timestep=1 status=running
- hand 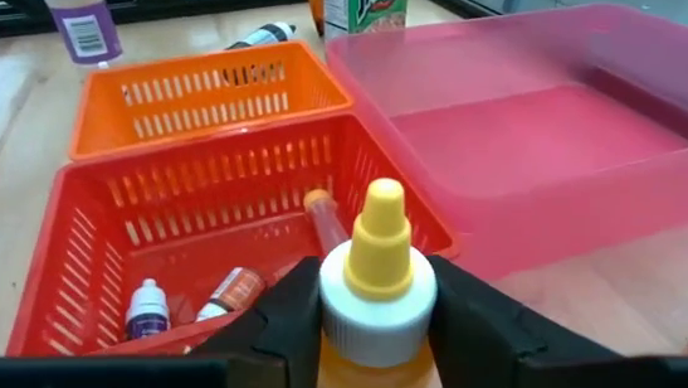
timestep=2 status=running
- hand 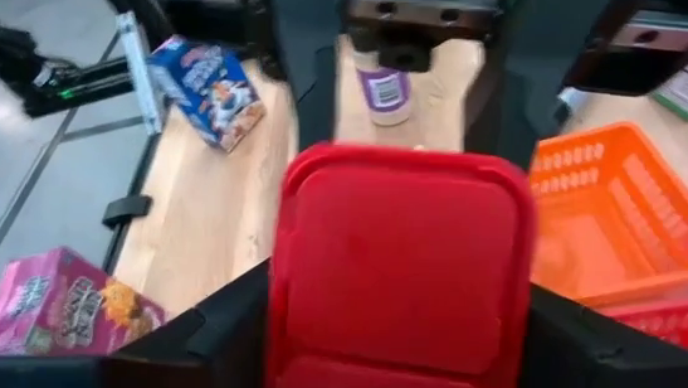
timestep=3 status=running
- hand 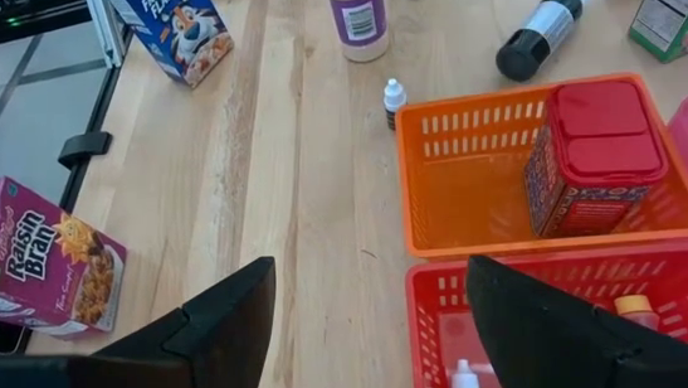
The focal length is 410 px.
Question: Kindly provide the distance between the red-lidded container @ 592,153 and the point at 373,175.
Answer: 15.9 centimetres.

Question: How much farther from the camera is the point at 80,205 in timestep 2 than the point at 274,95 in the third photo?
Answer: 131.1 centimetres.

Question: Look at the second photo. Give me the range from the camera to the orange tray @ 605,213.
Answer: 30.1 centimetres.

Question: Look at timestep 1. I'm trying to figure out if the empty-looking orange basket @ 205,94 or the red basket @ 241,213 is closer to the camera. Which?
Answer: The red basket.

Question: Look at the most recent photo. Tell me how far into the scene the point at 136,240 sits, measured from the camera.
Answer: 35.4 centimetres.

